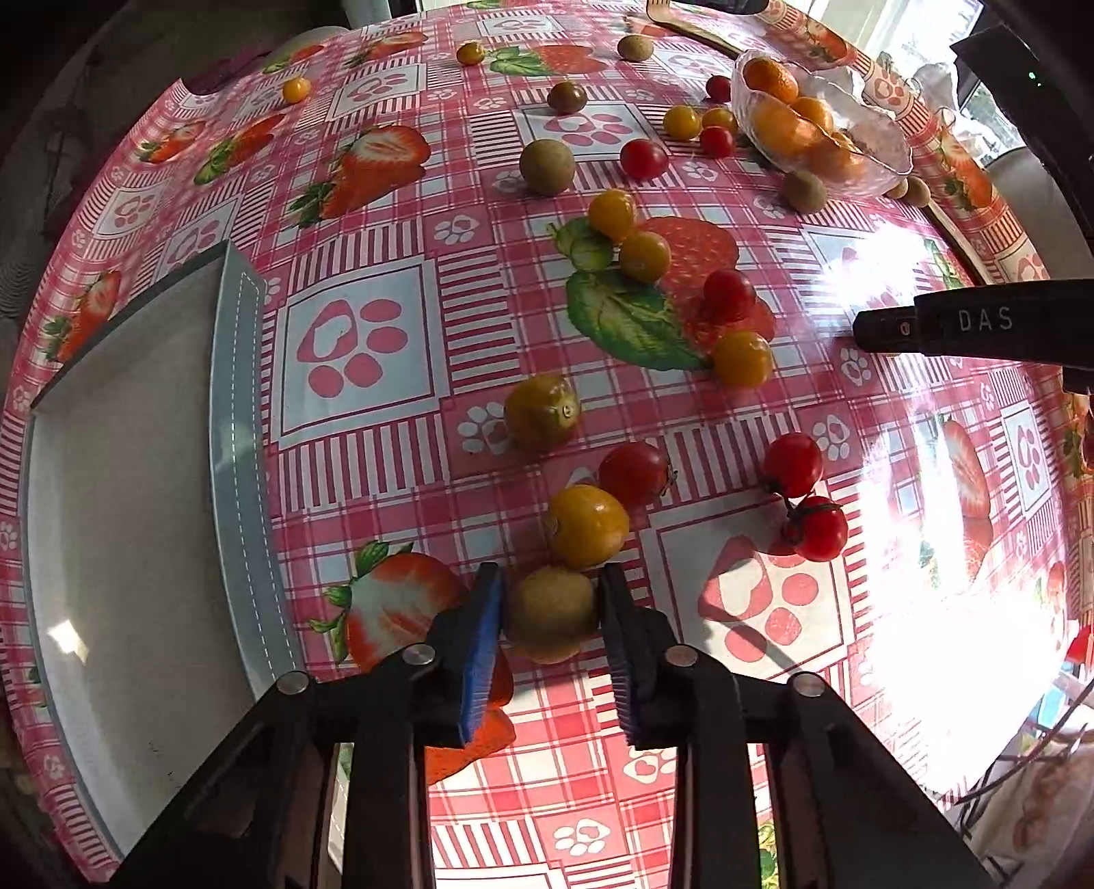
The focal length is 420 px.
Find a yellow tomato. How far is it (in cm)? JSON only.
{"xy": [586, 520], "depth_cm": 11.5}
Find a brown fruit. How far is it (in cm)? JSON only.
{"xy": [548, 165], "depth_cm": 14.6}
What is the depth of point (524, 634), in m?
0.11
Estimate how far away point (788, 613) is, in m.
0.13
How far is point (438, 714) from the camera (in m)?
0.07
